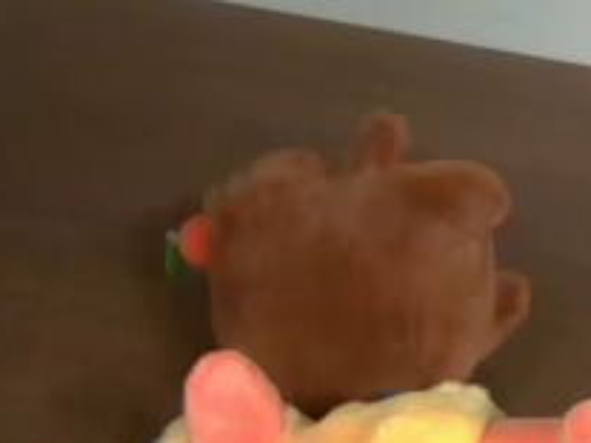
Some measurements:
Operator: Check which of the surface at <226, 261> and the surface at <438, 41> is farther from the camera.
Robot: The surface at <438, 41>
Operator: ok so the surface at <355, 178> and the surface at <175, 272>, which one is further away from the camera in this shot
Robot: The surface at <175, 272>
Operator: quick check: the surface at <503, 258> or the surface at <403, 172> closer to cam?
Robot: The surface at <403, 172>
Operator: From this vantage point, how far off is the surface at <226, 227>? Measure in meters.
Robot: Around 0.341 m
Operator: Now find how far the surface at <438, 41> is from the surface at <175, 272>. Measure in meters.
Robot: Around 0.290 m
